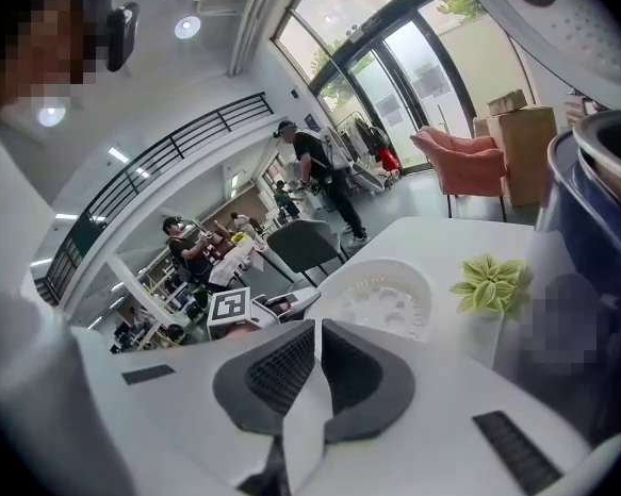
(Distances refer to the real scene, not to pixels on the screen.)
<question>how far is it point <338, 109> to point <368, 147>
A rough figure will do. Tell me briefly.</question>
<answer>Around 1.5 m.</answer>
<question>Along the viewing direction, how far away is point <383, 136>? A rough figure will do. Tell me briefly.</question>
<answer>2.4 m.</answer>
<question>I'd like to know the distance between point <189, 127> and point <403, 132>. A rough figure will do. Tell me briefly.</question>
<answer>It comes to 4.9 m.</answer>
